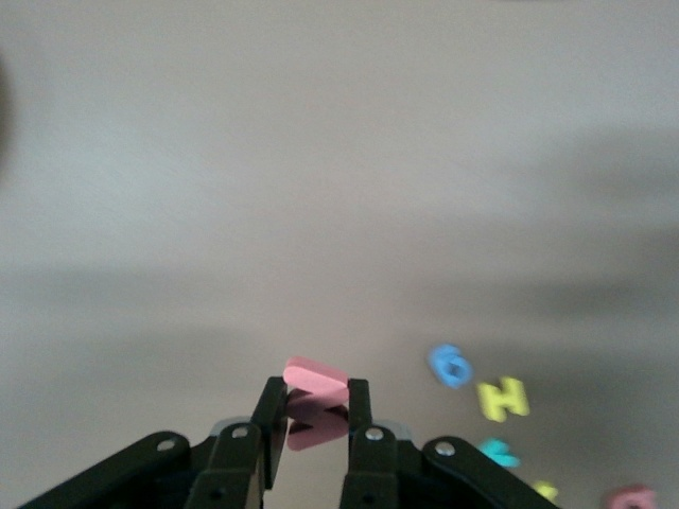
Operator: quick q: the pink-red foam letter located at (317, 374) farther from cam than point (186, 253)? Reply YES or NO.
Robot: NO
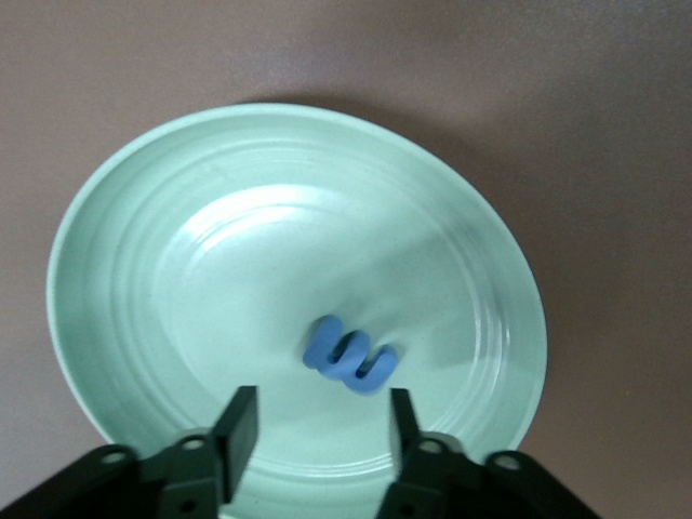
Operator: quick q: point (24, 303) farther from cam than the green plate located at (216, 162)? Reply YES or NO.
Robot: YES
